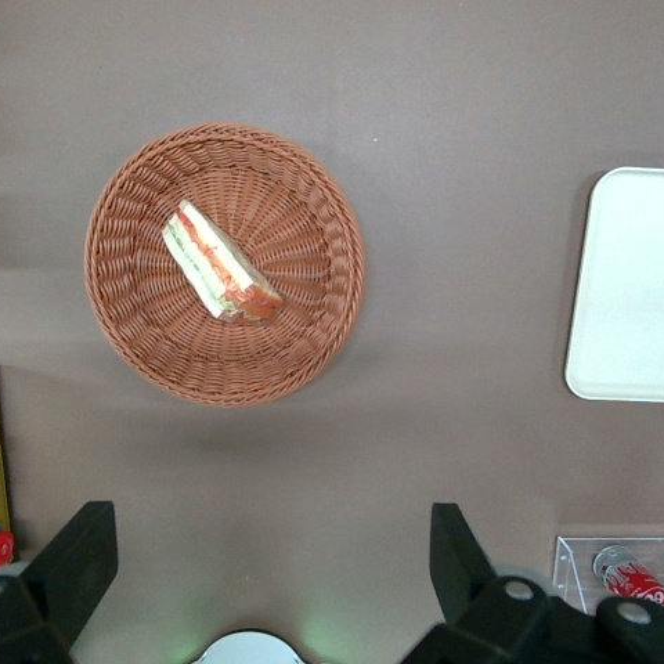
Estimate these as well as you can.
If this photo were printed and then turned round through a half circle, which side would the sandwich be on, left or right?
right
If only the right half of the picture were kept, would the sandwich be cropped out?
yes
